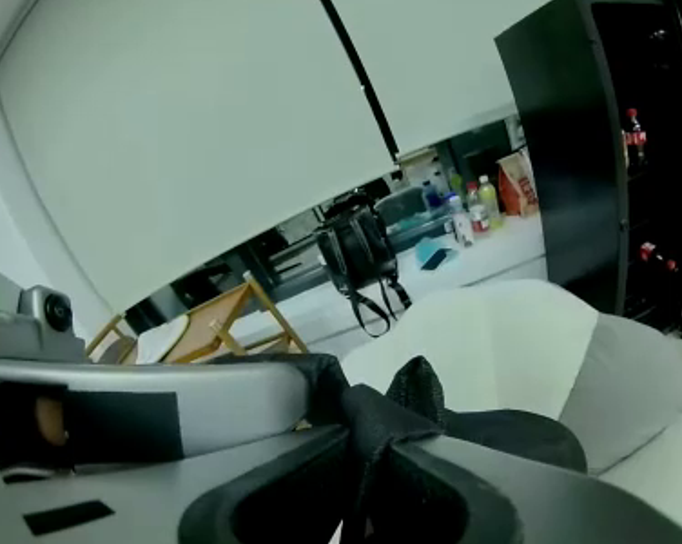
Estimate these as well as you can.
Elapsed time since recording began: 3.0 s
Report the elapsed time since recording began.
3.0 s
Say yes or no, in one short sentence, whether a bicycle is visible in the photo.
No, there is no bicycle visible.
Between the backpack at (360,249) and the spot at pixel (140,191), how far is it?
99.1 cm
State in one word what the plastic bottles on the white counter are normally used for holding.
Liquids
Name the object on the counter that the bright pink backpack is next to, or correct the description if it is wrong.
The backpack is black, not pink.
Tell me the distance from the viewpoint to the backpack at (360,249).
99.3 cm
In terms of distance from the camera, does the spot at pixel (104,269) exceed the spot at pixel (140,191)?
Yep
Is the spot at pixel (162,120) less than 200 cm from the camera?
Yep
